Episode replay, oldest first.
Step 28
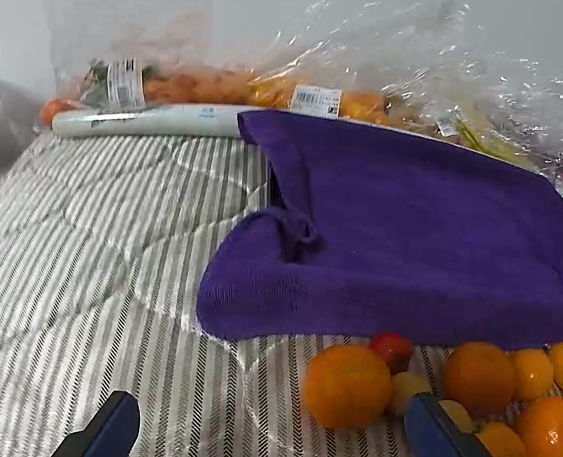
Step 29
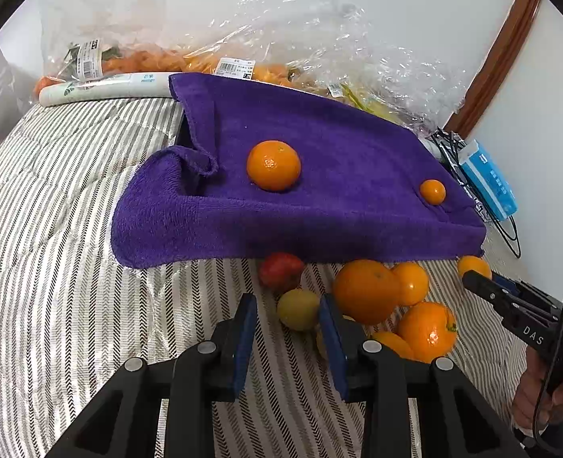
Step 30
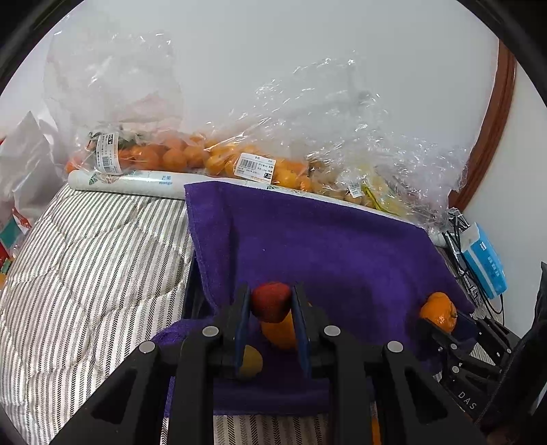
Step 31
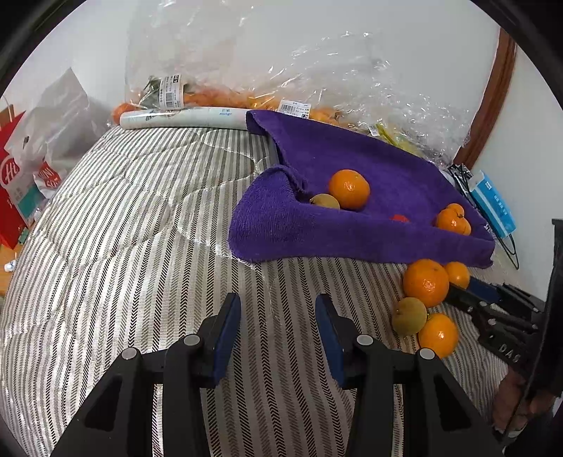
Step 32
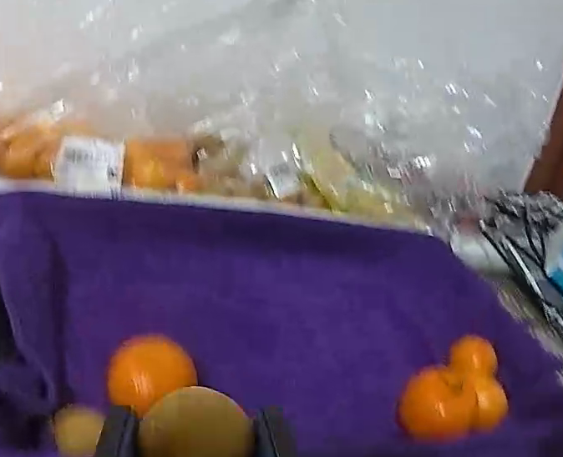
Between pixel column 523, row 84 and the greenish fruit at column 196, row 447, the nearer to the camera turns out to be the greenish fruit at column 196, row 447.
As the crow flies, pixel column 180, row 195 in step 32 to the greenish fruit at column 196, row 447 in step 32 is 28.2 centimeters.
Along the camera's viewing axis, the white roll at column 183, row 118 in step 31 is 25.3 centimeters out.
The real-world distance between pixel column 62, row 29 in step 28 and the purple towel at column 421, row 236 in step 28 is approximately 34.3 centimeters.
